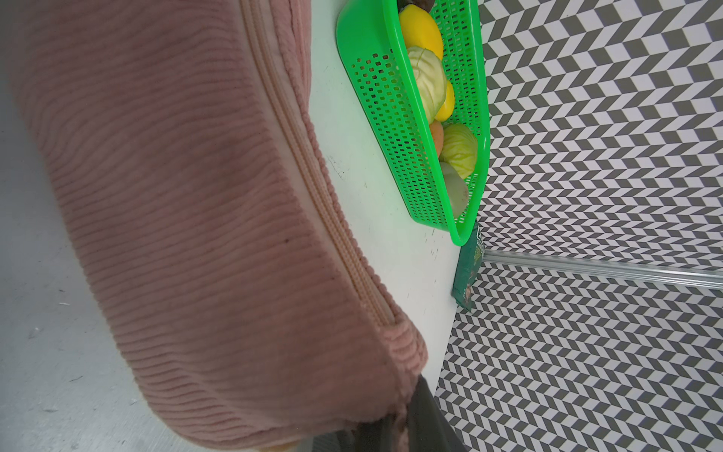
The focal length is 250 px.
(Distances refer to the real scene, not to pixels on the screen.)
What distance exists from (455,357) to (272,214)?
884 mm

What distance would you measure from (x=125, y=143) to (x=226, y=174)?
3.4 cm

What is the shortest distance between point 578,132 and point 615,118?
2.04 inches

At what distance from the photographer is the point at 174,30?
0.075 m

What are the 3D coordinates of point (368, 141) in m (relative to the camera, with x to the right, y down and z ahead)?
(-0.004, -0.125, 0.367)

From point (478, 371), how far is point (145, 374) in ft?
2.844

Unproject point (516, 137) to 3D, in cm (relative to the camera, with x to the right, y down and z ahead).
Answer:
(30.2, -18.8, 53.0)

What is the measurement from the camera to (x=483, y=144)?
49.8 centimetres

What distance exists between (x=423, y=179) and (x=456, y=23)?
8.43 inches

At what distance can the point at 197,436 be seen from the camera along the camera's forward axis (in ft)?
0.307

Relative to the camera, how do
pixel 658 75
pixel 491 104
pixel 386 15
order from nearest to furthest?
pixel 386 15, pixel 658 75, pixel 491 104

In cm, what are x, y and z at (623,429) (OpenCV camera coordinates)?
(59.2, 43.3, 59.2)

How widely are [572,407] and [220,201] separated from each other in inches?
35.75

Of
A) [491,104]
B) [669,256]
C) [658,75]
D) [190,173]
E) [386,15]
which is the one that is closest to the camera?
[190,173]

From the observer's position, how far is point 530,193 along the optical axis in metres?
0.635

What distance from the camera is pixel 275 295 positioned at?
71 millimetres

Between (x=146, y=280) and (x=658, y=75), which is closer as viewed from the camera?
(x=146, y=280)

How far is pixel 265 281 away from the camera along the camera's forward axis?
7.2 centimetres

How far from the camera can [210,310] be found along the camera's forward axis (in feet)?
0.247

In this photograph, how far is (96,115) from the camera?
3.09 inches

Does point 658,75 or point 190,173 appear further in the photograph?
point 658,75

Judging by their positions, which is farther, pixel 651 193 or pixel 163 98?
pixel 651 193

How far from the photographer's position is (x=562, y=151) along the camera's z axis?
0.518m
